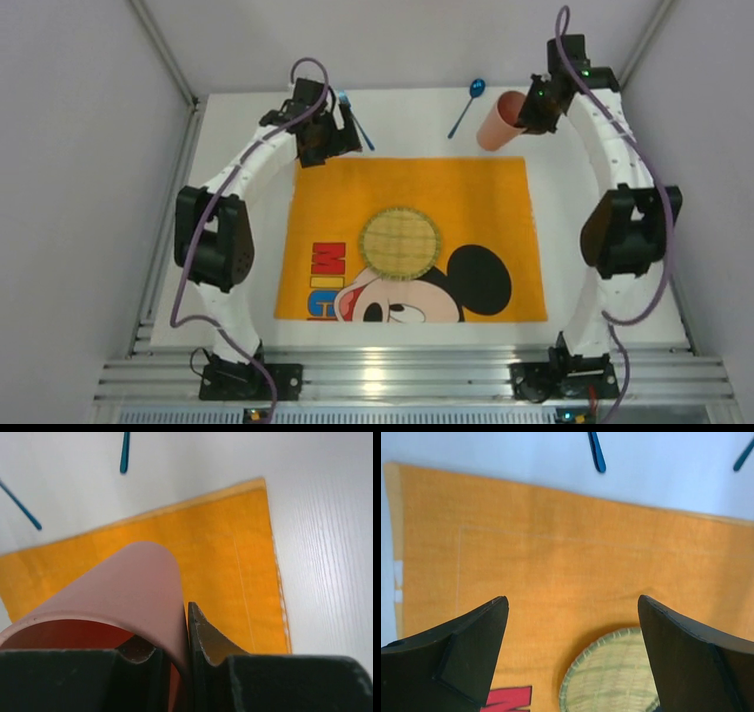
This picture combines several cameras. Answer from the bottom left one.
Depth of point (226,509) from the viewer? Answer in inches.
11.6
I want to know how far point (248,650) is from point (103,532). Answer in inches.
11.5
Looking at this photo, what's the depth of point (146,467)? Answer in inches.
12.3
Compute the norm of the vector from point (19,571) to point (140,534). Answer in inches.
11.5
